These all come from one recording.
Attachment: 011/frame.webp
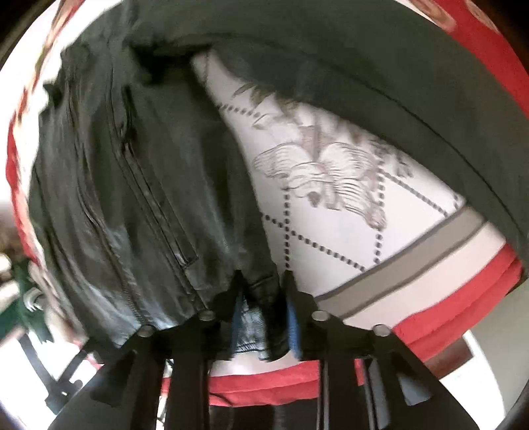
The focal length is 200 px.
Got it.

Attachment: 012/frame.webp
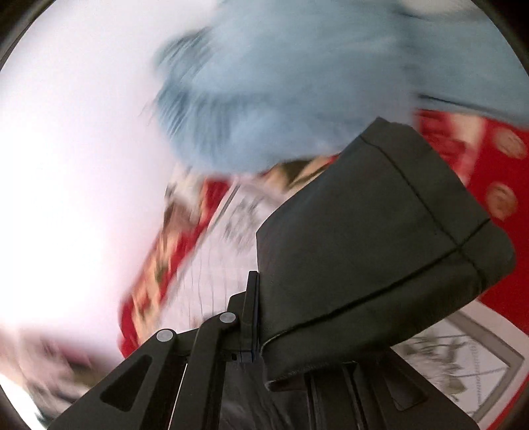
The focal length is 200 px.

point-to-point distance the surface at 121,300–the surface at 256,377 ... 100 cm.
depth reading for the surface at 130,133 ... 61 cm.
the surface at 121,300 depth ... 85 cm.
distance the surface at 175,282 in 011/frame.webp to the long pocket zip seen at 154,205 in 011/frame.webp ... 6 cm.
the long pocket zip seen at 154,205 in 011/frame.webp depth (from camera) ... 14 cm.
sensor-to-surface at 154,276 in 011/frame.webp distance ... 14 cm.
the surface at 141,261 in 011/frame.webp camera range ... 15 cm.
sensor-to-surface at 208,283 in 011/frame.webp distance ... 13 cm.
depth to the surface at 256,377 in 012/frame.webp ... 23 cm.
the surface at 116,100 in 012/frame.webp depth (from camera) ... 51 cm.
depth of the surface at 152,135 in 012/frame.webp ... 66 cm.
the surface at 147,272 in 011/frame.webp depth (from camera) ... 15 cm.
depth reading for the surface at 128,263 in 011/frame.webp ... 15 cm.
